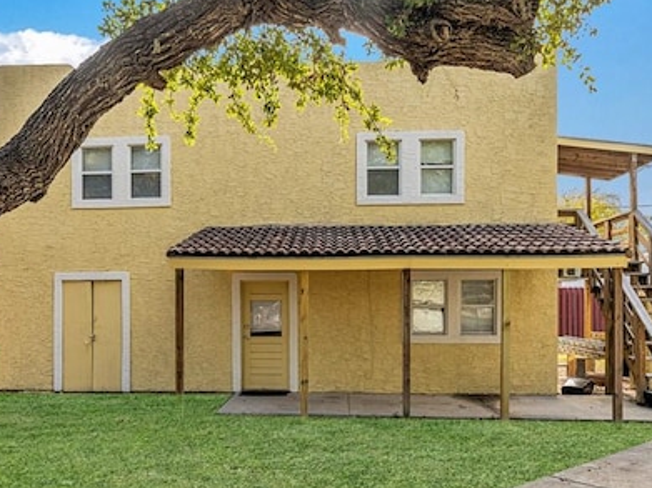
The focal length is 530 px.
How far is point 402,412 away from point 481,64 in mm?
5093

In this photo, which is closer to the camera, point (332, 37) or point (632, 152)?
point (332, 37)

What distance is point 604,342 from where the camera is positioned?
10.0 metres

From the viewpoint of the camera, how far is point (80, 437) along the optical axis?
6.51 meters

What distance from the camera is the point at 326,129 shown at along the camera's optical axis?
10106mm

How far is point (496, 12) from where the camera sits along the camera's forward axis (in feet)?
17.7

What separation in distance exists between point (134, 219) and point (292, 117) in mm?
3614

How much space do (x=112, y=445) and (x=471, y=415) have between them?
5156 millimetres

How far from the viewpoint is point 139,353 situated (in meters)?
9.77

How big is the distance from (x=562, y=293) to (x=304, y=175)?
13.3 metres

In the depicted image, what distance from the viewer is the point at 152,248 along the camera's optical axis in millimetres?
9922

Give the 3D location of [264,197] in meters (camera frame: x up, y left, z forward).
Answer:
(0.88, 1.20, 10.07)

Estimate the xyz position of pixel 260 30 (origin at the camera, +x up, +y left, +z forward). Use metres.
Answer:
(2.75, 0.86, 6.95)

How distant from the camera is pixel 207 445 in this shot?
6.19 metres

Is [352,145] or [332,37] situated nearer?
[332,37]

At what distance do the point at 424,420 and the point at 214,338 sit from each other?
4203 mm

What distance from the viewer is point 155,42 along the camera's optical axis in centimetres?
520

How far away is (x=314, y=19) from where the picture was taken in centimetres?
559

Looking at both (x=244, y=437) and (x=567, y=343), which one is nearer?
(x=244, y=437)

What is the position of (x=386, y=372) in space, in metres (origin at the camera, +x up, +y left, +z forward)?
(-2.40, -1.10, 9.74)

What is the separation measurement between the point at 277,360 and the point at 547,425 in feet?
15.3
